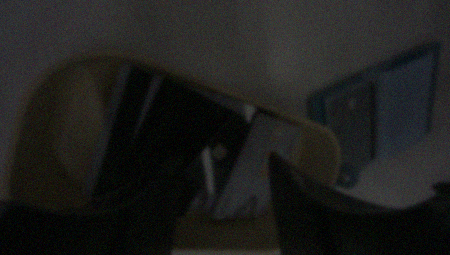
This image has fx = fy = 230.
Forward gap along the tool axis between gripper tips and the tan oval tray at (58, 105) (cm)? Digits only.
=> 0.7
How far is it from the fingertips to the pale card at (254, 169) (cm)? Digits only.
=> 3.7
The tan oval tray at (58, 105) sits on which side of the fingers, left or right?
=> left
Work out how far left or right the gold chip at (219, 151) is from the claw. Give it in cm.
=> left 0.4
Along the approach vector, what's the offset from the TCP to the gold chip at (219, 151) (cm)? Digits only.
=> 0.8
